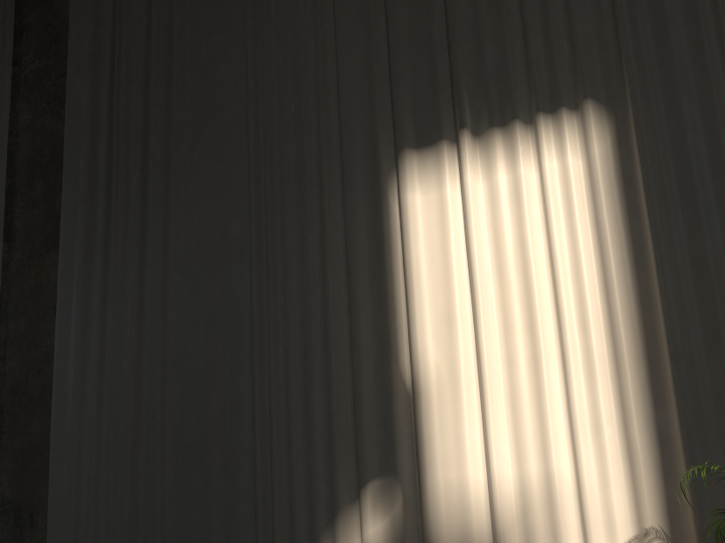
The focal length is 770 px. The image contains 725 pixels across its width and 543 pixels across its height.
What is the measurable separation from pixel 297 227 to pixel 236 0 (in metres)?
2.76

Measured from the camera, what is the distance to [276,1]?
8202 millimetres

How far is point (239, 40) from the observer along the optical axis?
27.2 ft

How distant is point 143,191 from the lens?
8.33m

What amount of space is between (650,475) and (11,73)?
900 centimetres

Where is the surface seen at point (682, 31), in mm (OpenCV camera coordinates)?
(2473, -1842, 6289)

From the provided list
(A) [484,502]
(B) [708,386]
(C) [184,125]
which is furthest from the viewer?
(C) [184,125]

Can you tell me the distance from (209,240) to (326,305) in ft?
5.19

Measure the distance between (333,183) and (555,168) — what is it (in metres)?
2.05

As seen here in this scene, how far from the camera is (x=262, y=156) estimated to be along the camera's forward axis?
7.81m

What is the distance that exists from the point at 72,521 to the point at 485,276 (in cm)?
480

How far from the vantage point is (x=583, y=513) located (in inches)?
217

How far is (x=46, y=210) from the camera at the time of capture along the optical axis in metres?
9.18

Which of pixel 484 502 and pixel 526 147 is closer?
pixel 484 502

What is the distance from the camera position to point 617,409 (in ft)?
18.6

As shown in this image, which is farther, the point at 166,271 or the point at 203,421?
the point at 166,271

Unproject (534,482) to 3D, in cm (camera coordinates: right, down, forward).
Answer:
(131, 160, 573)

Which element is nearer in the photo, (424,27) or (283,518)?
(283,518)

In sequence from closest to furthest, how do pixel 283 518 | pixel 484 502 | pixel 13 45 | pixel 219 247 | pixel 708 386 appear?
1. pixel 708 386
2. pixel 484 502
3. pixel 283 518
4. pixel 219 247
5. pixel 13 45

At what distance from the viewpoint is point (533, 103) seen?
21.8ft

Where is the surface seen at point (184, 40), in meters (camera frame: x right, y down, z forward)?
(-1.94, -2.49, 8.69)

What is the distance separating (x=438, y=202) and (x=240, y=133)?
7.71ft

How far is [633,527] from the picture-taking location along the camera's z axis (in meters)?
5.39
